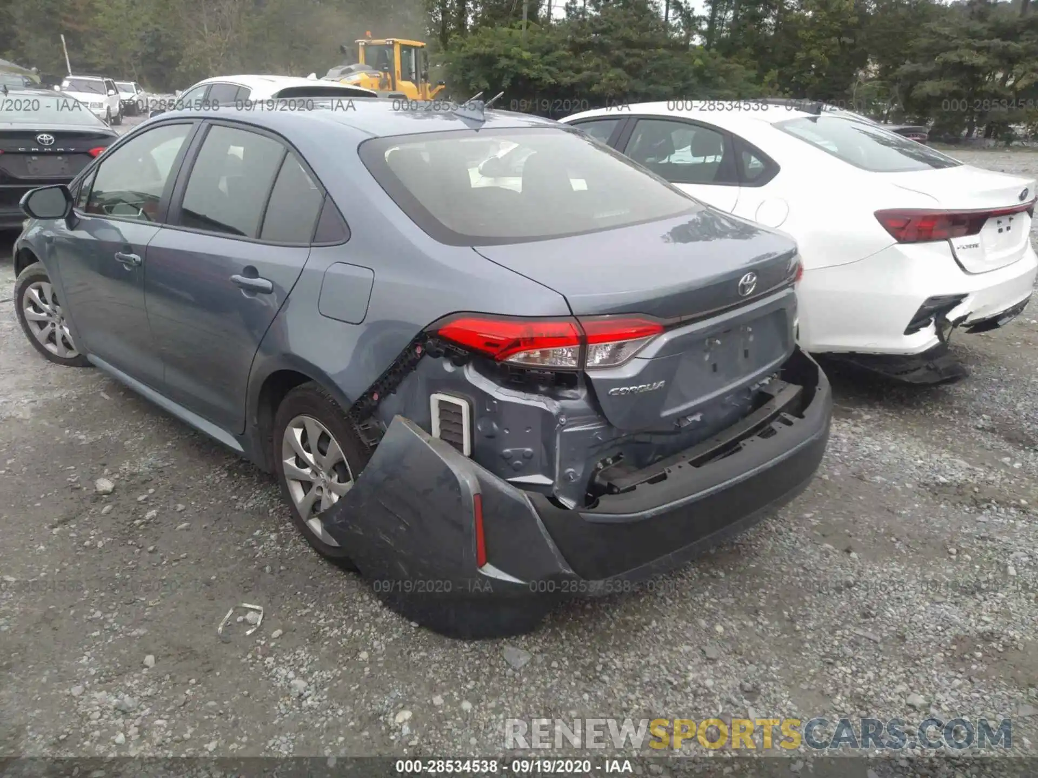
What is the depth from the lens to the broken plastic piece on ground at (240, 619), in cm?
259.6
